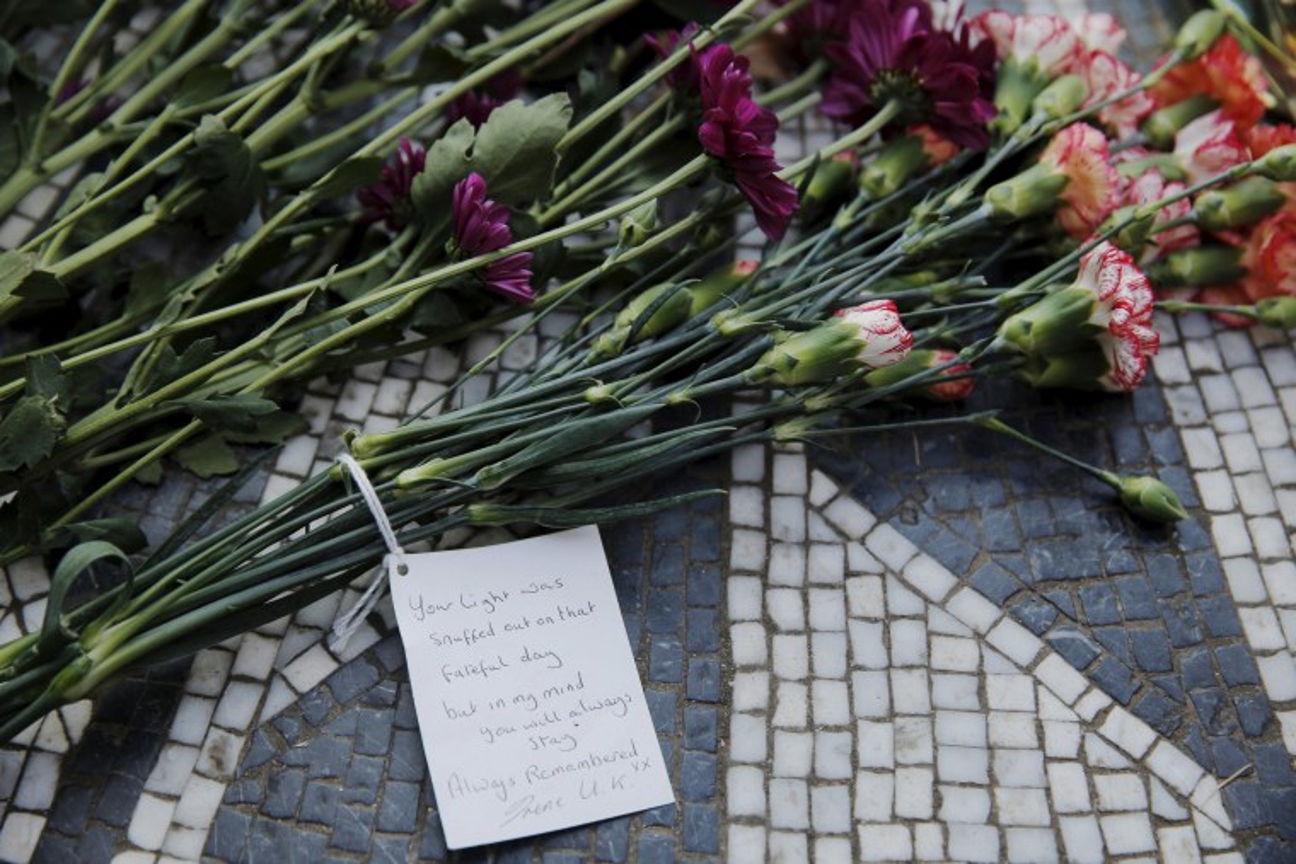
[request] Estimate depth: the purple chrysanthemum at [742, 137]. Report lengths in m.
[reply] 0.634 m.
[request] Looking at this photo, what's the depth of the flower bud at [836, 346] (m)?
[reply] 0.623 m.
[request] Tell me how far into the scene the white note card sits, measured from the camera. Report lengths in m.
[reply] 0.645 m.
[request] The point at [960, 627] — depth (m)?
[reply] 0.673 m.
